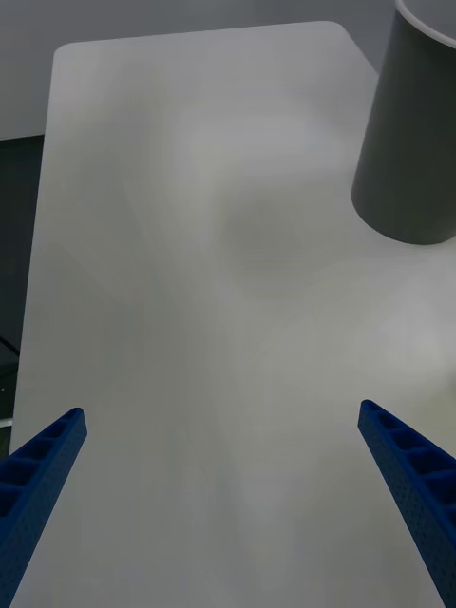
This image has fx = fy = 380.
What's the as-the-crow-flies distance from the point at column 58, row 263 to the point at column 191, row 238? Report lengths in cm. approximately 16.2 centimetres
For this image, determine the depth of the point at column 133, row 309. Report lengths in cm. approximately 41.7 centimetres
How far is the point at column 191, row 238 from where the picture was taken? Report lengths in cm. approximately 47.7 centimetres
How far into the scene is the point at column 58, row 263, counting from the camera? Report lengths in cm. approximately 43.9 centimetres
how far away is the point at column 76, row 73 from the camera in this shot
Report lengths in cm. approximately 65.8 centimetres
